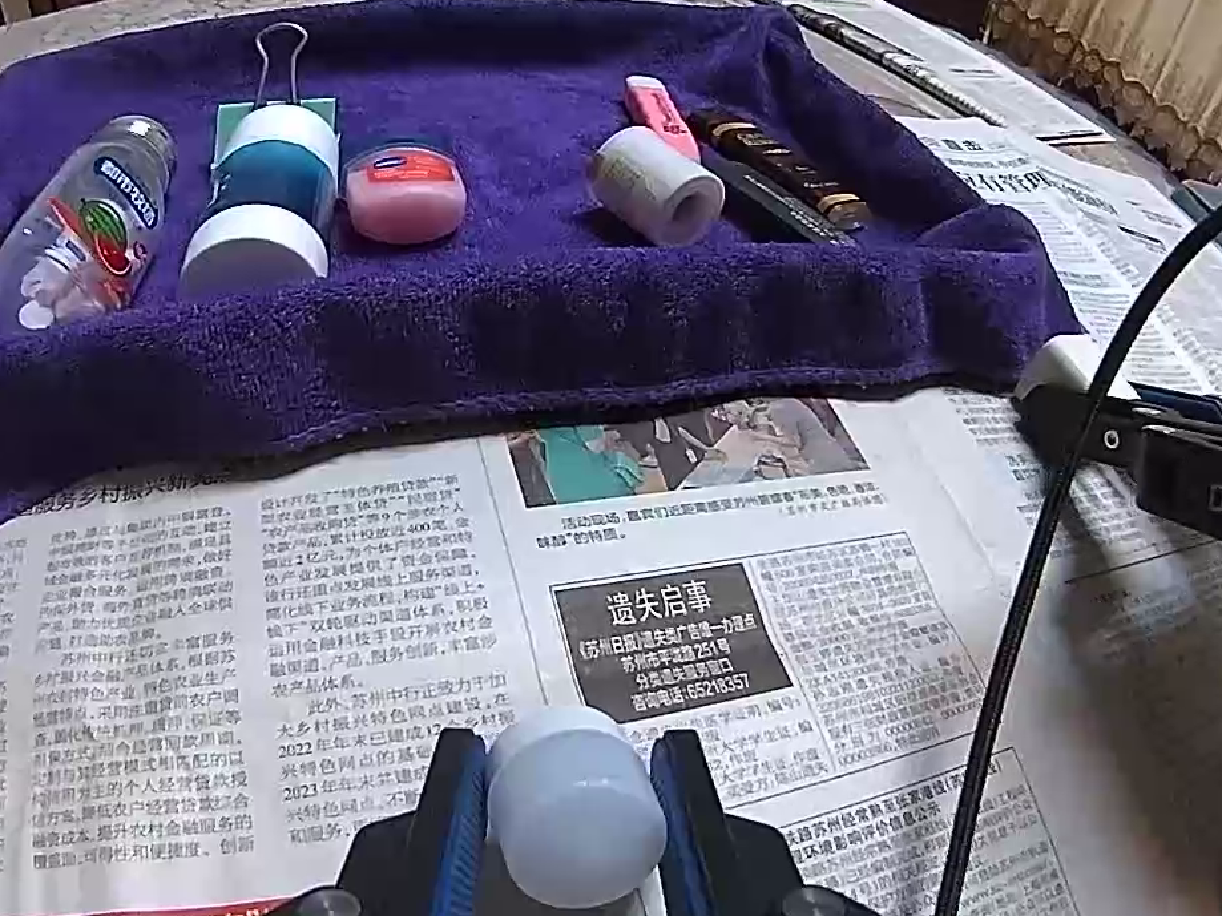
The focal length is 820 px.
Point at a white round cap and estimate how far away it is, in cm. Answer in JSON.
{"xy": [575, 802], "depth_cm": 10.1}
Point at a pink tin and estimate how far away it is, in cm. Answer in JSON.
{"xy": [402, 193], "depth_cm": 20.5}
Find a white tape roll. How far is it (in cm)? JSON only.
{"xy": [654, 184], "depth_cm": 21.3}
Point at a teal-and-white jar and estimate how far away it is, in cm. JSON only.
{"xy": [266, 197], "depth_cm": 17.1}
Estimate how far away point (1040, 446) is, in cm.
21.3
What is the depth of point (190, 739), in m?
0.13
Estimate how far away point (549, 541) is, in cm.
16.8
